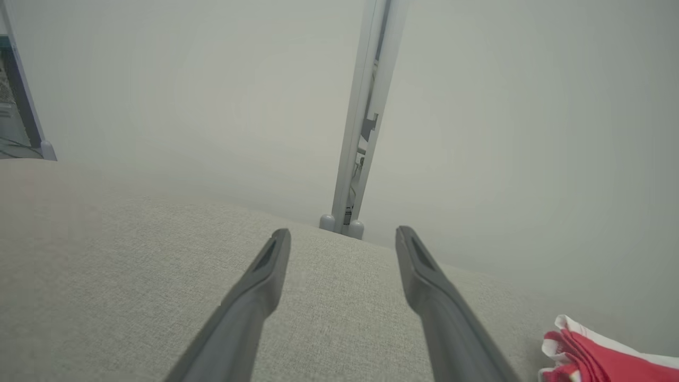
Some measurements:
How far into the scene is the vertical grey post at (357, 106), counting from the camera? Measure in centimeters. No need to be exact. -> It's 55 cm away.
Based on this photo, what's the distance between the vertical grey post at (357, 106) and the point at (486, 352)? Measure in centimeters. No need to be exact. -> My estimate is 55 cm.
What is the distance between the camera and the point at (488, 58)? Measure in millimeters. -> I'd say 456 mm.
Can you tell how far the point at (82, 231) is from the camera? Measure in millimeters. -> That's 274 mm.
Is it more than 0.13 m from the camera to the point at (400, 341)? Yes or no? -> Yes
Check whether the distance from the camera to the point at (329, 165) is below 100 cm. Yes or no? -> Yes
